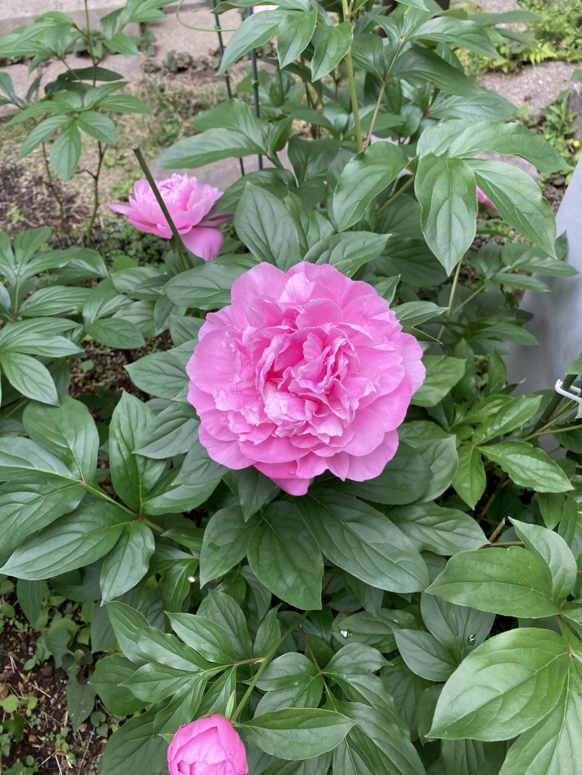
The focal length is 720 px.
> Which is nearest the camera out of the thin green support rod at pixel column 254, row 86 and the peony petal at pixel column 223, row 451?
the peony petal
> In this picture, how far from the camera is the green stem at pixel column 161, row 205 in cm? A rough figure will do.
61cm
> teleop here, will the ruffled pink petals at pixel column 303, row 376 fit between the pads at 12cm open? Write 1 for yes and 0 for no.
0
